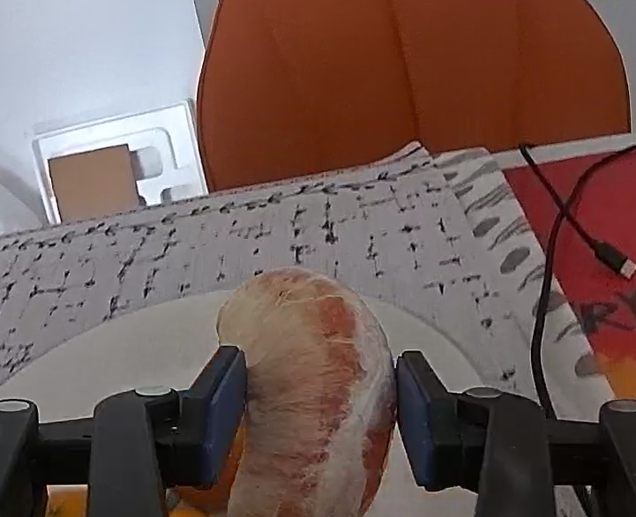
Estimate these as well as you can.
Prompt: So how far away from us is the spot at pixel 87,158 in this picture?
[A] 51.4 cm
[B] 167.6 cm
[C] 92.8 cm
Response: B

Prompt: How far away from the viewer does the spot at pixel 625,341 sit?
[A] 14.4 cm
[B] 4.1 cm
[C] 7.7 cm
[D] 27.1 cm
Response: D

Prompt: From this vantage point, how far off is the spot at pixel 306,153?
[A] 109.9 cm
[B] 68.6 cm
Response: B

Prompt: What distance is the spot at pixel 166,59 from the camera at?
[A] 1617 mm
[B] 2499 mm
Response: A

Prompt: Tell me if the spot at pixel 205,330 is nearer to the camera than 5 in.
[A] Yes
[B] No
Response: B

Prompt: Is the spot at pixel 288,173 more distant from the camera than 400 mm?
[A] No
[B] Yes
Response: B

